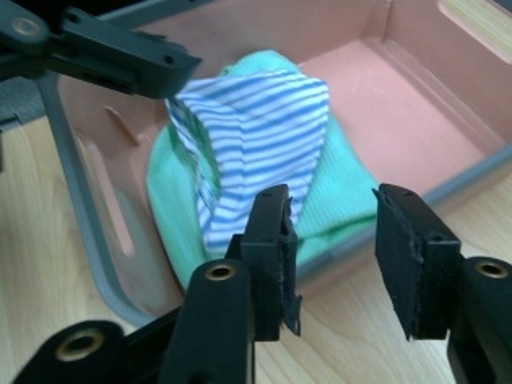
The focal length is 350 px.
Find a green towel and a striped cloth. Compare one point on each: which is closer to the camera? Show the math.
Green towel: at (338, 212), depth ≈ 21.1 cm
Striped cloth: at (249, 119), depth ≈ 24.1 cm
Depths: 21.1 < 24.1
Answer: green towel
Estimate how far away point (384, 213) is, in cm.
9.6
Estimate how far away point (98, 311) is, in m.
0.213
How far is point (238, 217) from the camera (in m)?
0.211
